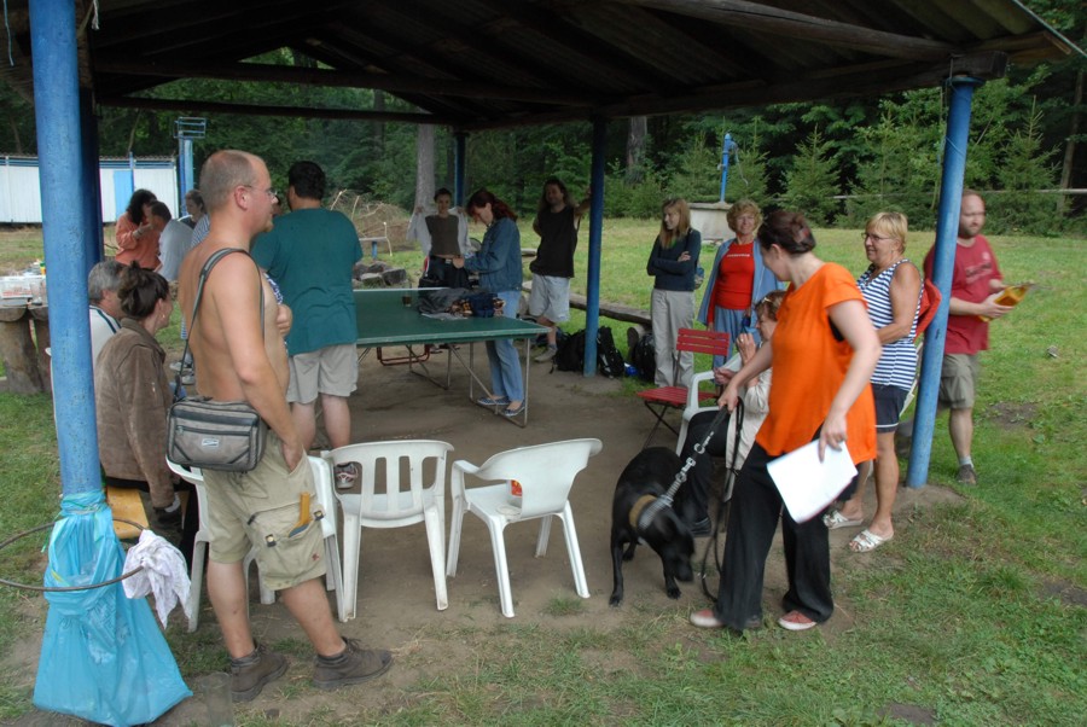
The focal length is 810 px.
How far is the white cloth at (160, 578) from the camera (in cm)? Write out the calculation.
Endpoints: (163, 537), (163, 627)
Real size ≈ 27.9 cm
Size in the image = 627 − 537 = 90 px
Depth = focal length × real size ÷ size in the image = 810 × 27.9 ÷ 90 = 251.1 cm
